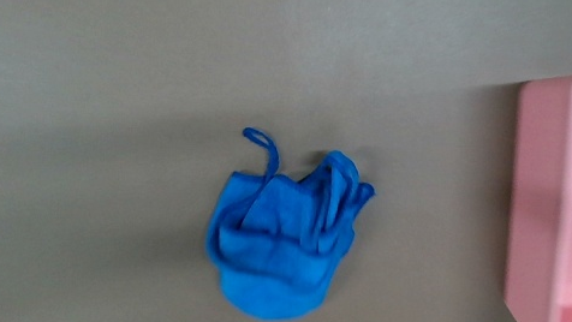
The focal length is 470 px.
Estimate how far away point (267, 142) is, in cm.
40.1
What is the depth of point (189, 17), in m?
0.372
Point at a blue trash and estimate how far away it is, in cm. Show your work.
Pixel: (280, 233)
Endpoints: (217, 205), (346, 252)
Span in the image = sqrt((346 - 217)^2 + (252 - 205)^2) = 137 px
Physical span: about 11.9 cm
Distance = focal length * physical span / span in the image = 470 * 11.9 / 137 = 40.8 cm
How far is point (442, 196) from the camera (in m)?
0.422
